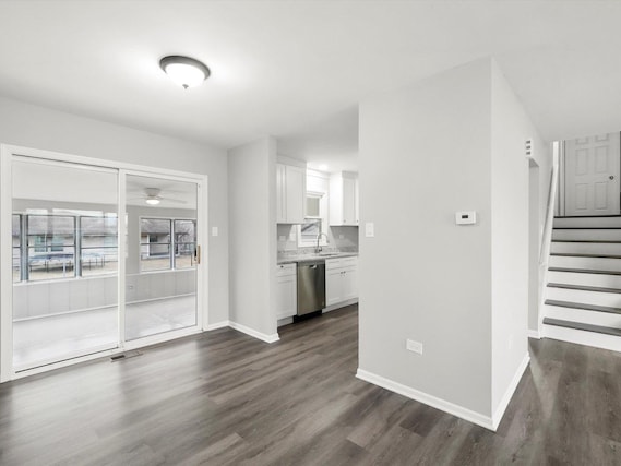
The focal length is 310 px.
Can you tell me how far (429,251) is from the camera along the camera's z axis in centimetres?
241

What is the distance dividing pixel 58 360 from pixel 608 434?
472cm

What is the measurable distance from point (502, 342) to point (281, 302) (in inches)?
111

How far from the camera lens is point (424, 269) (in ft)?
8.01

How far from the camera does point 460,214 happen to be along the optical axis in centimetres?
224

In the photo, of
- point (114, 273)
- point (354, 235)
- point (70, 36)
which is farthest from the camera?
point (354, 235)

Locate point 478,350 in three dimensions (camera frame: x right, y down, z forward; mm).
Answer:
(1191, 833, 2178)

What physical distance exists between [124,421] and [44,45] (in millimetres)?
2642

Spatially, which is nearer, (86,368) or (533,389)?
(533,389)

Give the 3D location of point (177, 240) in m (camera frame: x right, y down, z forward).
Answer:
(-2.05, 0.12, 4.79)

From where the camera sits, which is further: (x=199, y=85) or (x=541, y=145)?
(x=541, y=145)

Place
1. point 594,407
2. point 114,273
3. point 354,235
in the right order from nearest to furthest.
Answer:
point 594,407 < point 114,273 < point 354,235

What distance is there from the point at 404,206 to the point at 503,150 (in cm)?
85

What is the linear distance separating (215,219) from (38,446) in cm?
291

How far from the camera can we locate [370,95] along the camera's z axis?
2748 mm

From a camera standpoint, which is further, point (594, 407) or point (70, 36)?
point (594, 407)

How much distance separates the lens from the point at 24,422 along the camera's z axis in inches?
88.9

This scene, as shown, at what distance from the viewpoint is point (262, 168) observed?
397 cm

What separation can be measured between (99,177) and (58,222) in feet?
2.26

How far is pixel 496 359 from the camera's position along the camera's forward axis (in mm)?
2196

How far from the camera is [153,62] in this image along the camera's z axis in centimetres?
225

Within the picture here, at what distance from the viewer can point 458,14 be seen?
5.65 ft

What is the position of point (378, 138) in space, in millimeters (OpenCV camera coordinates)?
(599, -838, 2722)
